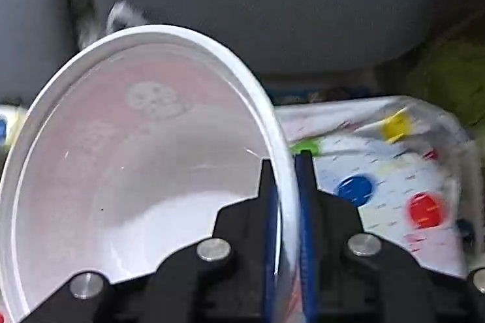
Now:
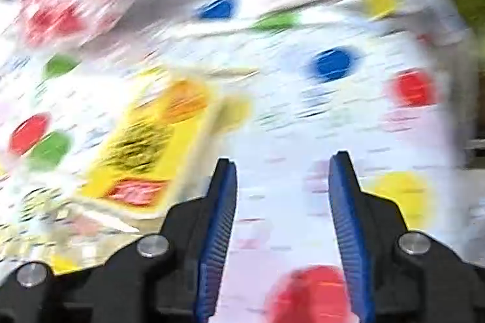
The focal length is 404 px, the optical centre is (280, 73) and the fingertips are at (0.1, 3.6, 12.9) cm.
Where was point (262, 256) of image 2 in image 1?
out of view
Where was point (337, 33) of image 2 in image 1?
[358, 160]
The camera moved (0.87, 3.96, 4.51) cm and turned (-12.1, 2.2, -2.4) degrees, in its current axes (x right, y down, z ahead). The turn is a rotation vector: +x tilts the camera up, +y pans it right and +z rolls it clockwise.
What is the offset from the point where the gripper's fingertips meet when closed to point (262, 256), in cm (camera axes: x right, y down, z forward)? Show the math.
Same point in image 1: out of view, so can't triangulate
Depth by eye ≈ 19.7 cm
Right of the camera ≈ -0.9 cm
Down from the camera ≈ 9.6 cm
From the fingertips = (right, down, depth) − fingertips = (-0.9, 9.6, 19.7) − (0.1, 3.6, 12.9) = (-1.0, 6.0, 6.8) cm
Between the fingers? no
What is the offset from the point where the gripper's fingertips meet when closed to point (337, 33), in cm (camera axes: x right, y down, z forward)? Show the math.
Same point in image 1: (358, 160)
Lens distortion: too large to triangulate
Depth by eye ≈ 35.8 cm
Right of the camera ≈ 5.2 cm
Down from the camera ≈ -3.6 cm
From the fingertips = (right, down, depth) − fingertips = (5.2, -3.6, 35.8) − (0.1, 3.6, 12.9) = (5.1, -7.2, 22.9) cm
Between the fingers? no
